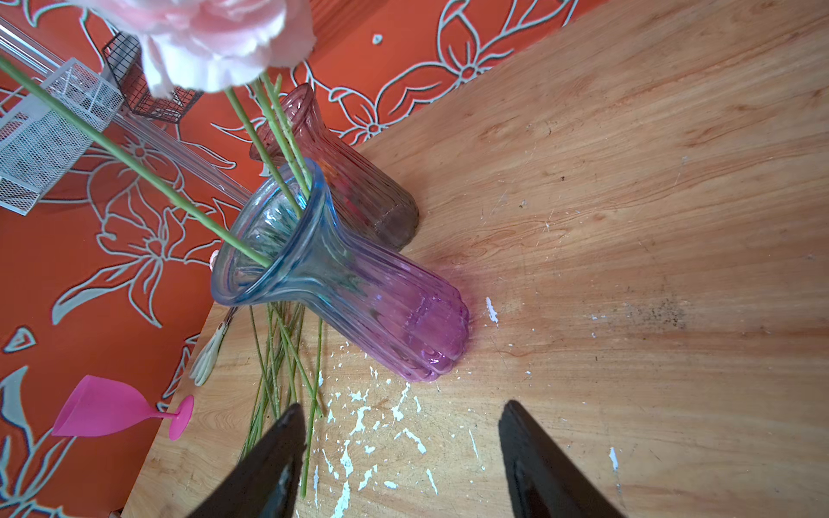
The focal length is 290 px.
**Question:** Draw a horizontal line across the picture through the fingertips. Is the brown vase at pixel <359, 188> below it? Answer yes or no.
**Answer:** No

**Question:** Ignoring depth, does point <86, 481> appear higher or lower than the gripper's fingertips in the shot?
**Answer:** Lower

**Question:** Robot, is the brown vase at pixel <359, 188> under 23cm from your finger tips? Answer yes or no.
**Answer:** No

